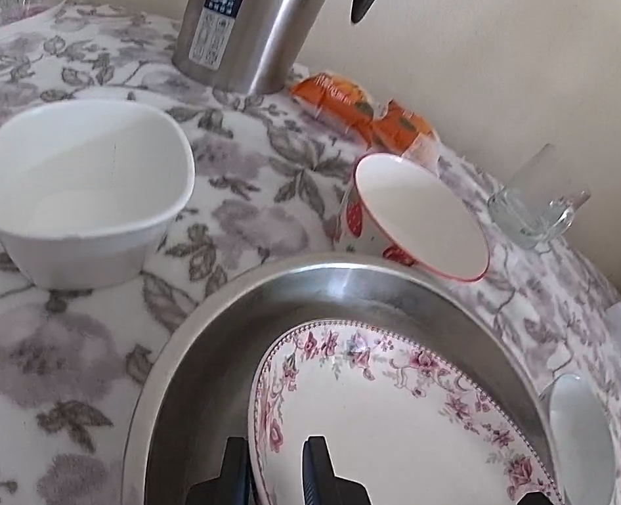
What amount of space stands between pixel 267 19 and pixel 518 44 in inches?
13.34

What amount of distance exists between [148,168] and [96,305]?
3.42 inches

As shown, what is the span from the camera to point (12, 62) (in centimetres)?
30.4

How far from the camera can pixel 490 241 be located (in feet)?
1.368

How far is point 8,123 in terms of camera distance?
16.9cm

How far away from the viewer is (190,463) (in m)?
0.118

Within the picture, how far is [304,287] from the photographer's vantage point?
0.626 ft

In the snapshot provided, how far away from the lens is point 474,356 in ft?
0.731

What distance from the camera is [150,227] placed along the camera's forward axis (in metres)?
0.168

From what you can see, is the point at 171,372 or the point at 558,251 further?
the point at 558,251

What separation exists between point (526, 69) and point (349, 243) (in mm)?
430

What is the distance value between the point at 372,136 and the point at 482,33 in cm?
25.2

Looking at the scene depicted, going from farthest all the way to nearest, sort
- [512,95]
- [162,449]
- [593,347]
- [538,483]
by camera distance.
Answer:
[512,95] > [593,347] > [538,483] > [162,449]

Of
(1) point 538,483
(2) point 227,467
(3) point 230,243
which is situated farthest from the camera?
(3) point 230,243

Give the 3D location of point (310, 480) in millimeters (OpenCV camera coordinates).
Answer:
(1, 59, 94)

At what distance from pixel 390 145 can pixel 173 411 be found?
35.0cm

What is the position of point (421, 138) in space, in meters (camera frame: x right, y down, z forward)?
(0.116, -0.124, 0.404)

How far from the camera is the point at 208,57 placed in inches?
14.13

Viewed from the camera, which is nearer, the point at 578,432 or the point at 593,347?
the point at 578,432

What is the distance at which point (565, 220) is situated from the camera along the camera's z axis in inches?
14.69

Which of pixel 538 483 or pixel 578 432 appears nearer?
pixel 538 483

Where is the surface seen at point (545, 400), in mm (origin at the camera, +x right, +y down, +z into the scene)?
(165, 90, 231)

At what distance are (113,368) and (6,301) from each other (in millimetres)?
74
